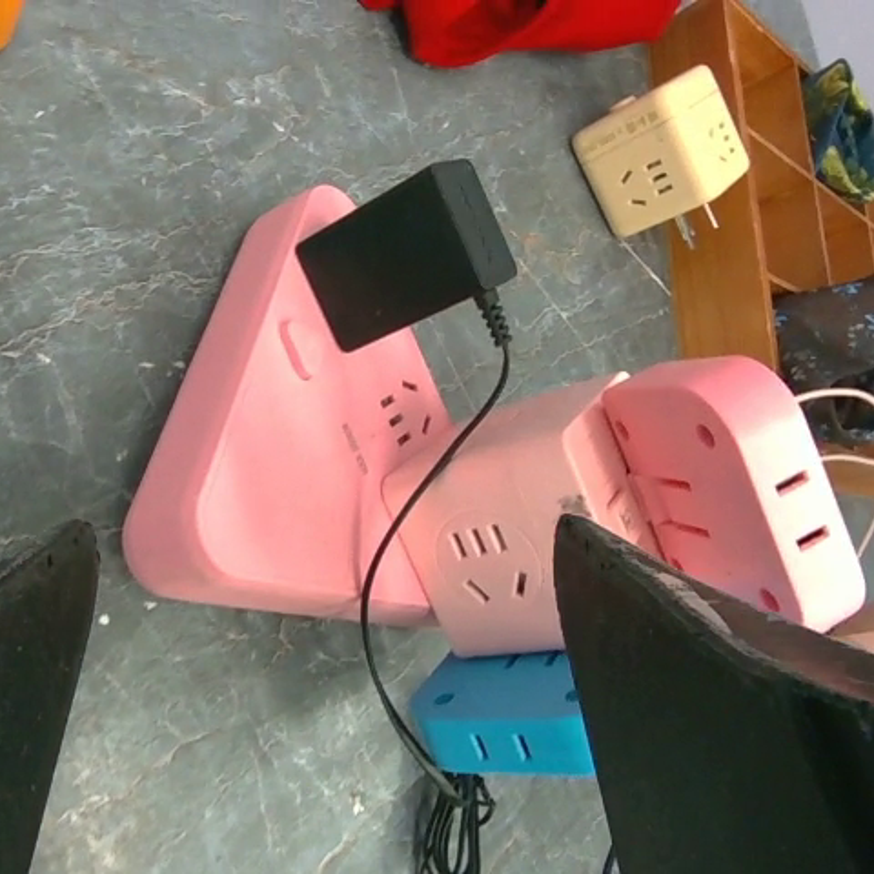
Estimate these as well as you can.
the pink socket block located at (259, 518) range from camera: 0.191 meters
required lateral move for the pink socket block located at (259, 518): Left
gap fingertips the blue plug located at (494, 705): 0.086 meters
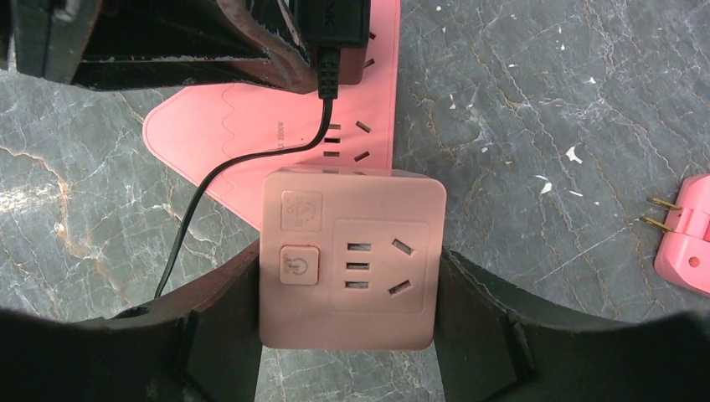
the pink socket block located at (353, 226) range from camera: 0.116 meters
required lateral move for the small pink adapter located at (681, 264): Right
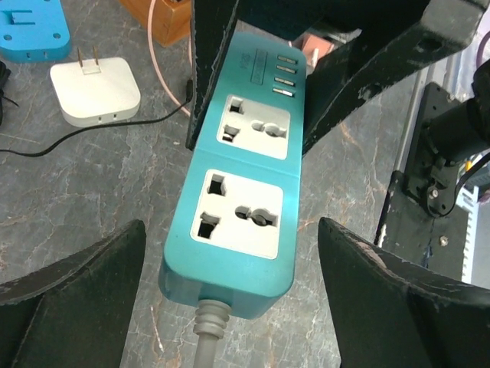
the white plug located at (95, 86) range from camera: 0.275 meters
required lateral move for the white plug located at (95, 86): Left
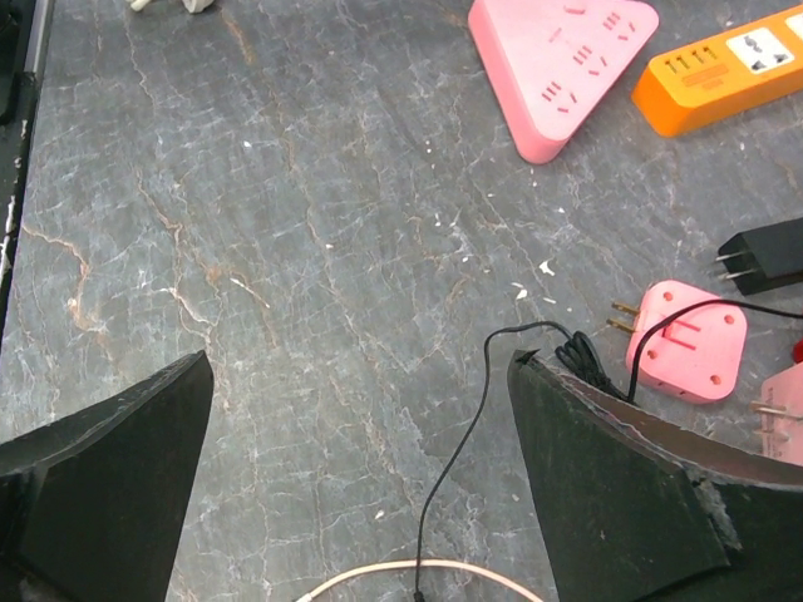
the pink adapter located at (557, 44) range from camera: 0.374 meters
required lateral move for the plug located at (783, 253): Right
